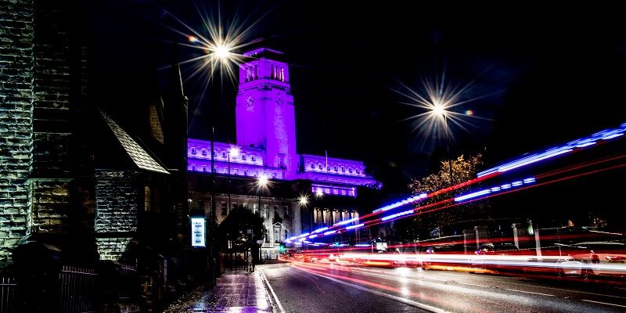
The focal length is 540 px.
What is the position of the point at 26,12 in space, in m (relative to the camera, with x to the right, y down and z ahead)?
(-7.86, -3.93, 14.84)

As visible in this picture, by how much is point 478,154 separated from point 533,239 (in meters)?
18.5

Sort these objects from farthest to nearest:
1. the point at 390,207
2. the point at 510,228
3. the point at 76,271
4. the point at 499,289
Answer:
the point at 390,207 > the point at 510,228 > the point at 499,289 > the point at 76,271

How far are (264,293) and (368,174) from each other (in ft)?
172

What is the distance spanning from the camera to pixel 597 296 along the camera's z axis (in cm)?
1507

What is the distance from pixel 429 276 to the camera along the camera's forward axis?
2686cm

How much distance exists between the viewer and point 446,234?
51.2m

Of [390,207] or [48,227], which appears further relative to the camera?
[390,207]

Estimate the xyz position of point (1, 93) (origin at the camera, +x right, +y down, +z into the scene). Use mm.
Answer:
(-8401, -1697, 14586)

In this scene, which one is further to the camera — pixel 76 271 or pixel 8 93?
pixel 8 93

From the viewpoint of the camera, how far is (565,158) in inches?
1050

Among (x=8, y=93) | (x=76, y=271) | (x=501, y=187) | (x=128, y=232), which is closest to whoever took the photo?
(x=76, y=271)

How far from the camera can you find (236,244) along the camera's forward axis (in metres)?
64.2

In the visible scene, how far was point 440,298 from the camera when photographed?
15297mm

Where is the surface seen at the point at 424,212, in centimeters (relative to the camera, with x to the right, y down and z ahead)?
(1026, 515, 4981)

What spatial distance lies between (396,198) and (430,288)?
49.1 meters

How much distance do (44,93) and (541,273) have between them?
2068cm

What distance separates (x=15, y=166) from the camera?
46.9 ft

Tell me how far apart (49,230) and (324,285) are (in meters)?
13.9

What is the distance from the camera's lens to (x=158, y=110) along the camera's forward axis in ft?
126

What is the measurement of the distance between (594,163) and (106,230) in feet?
74.9

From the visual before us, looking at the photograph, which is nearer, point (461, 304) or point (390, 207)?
point (461, 304)

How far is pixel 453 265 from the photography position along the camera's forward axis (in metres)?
33.8
